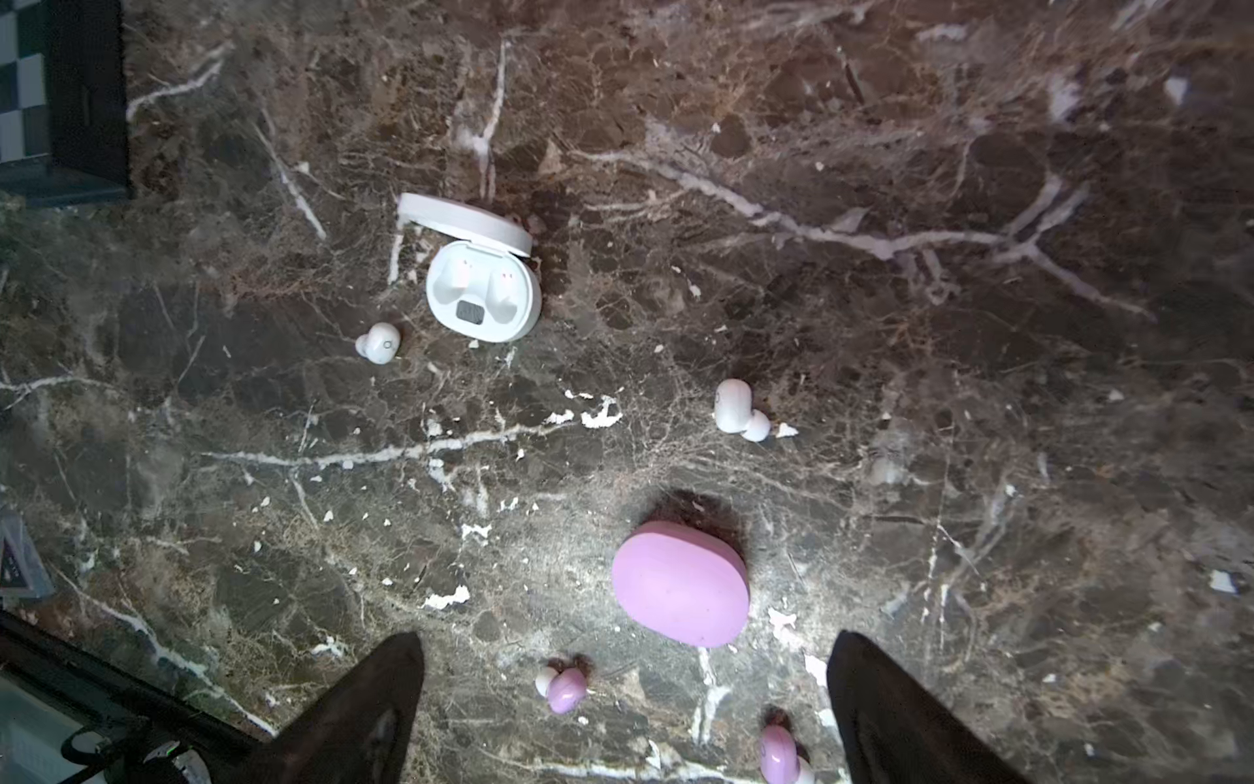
How wide do my fingers need to spread to hold the lilac case?
=> 2.3 inches
Work out how far the lilac case is from the camera's viewpoint.
=> 7.2 inches
